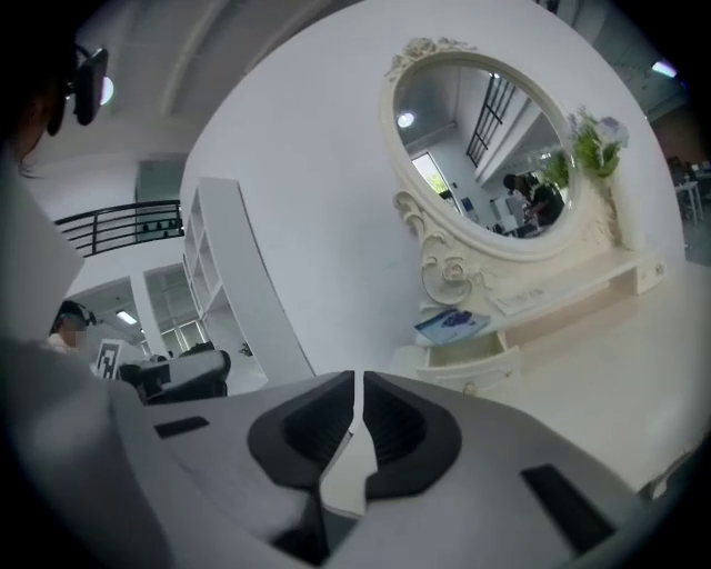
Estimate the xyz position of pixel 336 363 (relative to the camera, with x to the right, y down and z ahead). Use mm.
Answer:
(-103, 372, 766)

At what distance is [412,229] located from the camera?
1.494ft

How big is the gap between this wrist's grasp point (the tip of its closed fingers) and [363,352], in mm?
598

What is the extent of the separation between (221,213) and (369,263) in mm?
822

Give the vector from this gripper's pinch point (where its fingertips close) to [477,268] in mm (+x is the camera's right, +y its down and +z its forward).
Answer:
(287, -97, 235)

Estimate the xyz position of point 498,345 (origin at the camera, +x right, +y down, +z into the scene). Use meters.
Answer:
(0.252, 0.104, 0.238)

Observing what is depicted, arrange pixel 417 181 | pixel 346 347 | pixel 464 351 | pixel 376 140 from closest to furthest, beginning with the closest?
pixel 464 351 → pixel 417 181 → pixel 376 140 → pixel 346 347

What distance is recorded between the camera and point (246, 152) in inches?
28.03

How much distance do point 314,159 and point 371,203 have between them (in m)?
0.305

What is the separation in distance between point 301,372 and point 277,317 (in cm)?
32.9

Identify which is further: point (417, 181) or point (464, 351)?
point (417, 181)

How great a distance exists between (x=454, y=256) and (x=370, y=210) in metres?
0.290

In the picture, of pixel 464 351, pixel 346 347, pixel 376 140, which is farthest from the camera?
pixel 346 347

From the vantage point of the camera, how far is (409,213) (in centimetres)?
37.2

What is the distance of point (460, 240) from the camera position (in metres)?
0.340

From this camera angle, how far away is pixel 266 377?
2.232ft

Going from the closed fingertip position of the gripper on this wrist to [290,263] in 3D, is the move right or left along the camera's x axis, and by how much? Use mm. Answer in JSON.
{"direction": "left", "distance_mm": 301}

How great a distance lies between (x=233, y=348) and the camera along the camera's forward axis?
1.121 m

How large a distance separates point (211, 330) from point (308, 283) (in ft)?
3.612

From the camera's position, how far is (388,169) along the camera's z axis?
1.425ft

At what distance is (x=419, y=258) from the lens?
18.48 inches

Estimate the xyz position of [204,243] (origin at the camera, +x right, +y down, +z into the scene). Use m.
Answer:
(-0.887, -0.253, 0.759)

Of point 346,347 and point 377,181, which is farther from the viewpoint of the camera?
point 346,347

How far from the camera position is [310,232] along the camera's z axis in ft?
2.076

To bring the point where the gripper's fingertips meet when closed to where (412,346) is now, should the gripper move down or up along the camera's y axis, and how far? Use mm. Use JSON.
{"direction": "down", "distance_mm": 142}

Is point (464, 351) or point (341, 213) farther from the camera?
point (341, 213)

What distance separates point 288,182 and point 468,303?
31.23 inches
